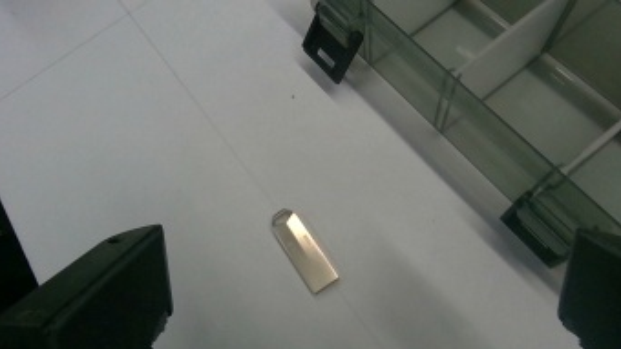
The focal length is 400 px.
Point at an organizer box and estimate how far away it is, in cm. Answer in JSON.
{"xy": [525, 110], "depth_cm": 17.4}
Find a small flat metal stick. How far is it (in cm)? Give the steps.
Pixel: (305, 251)
Endpoints: (277, 212), (327, 286)
Apparent size = √((327 − 277)² + (286 − 212)²) = 89 px
Real size ≈ 4.0 cm
Depth = focal length × real size / apparent size = 400 × 4.0 / 89 = 18.0 cm
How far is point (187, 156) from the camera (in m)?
0.19
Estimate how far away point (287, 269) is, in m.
0.17
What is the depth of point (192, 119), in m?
0.20
